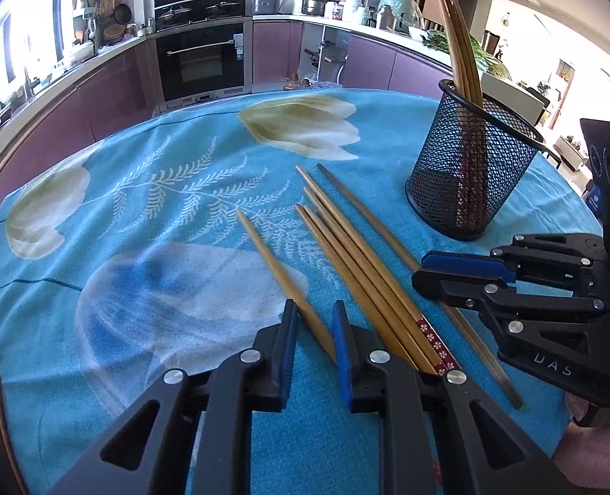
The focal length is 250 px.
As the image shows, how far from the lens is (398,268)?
0.151 m

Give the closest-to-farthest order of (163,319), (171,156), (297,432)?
(297,432), (163,319), (171,156)

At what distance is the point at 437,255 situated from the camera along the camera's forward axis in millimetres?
138

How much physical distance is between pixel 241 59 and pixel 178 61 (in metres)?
0.556

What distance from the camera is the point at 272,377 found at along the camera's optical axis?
0.245ft

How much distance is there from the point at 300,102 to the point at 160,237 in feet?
0.676

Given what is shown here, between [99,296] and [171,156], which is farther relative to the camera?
[171,156]

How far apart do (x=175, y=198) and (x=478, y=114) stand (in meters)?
0.209

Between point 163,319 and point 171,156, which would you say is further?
point 171,156

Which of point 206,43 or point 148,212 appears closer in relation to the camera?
point 148,212

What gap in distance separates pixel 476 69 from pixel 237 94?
241.7 centimetres

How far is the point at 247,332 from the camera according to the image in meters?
0.121

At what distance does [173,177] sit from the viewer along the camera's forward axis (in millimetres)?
180

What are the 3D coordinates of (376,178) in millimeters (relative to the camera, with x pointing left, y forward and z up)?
(-59, 201, 57)

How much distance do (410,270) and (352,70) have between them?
138.6 centimetres

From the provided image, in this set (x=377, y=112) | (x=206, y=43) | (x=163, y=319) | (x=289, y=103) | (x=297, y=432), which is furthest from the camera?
(x=206, y=43)

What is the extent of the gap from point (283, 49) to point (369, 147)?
229.4 centimetres

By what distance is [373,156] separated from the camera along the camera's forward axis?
221 mm

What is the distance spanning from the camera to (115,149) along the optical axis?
18.9 centimetres

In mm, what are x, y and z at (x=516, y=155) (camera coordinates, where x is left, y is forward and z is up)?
(-128, 106, 56)

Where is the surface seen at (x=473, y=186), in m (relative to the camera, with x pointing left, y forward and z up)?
(-0.113, 0.141, 0.041)

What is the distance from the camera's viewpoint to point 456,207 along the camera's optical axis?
0.156m

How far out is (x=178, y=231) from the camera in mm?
153
